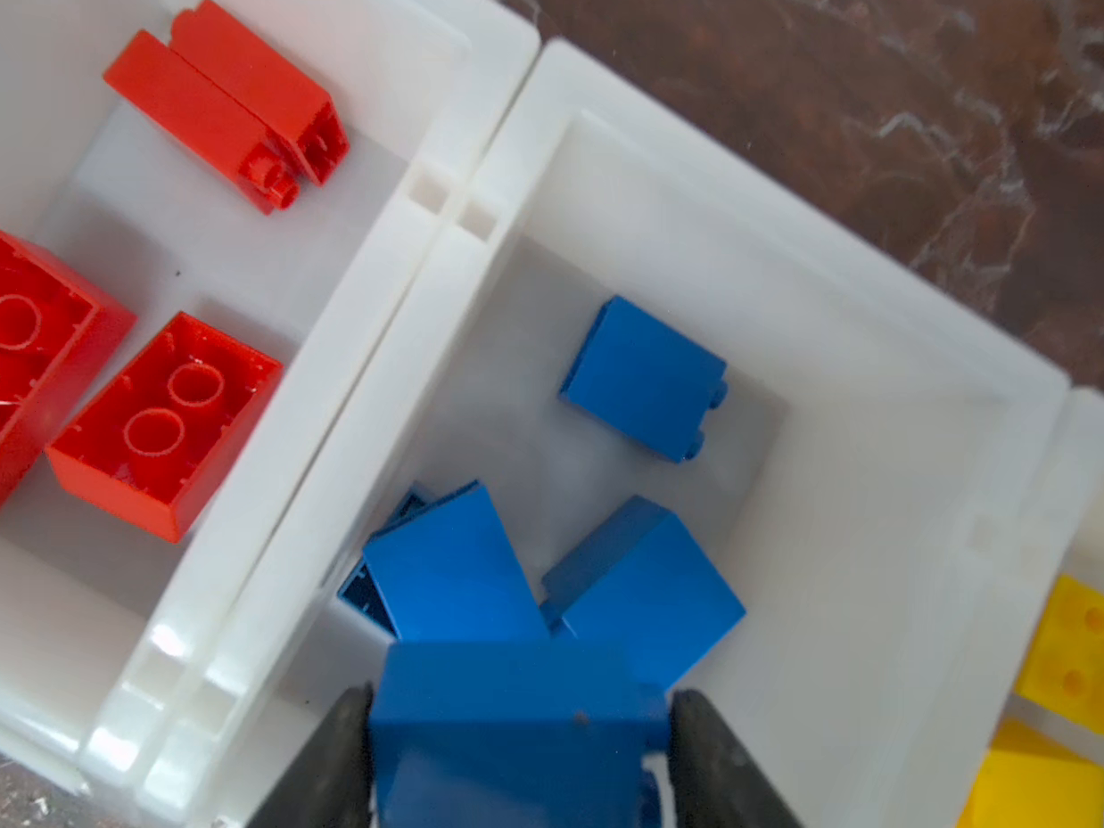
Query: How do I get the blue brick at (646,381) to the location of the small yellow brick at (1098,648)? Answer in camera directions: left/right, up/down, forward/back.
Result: 11.3 cm right / 6.4 cm down / 1.7 cm back
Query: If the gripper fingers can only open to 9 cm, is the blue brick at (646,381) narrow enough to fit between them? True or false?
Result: true
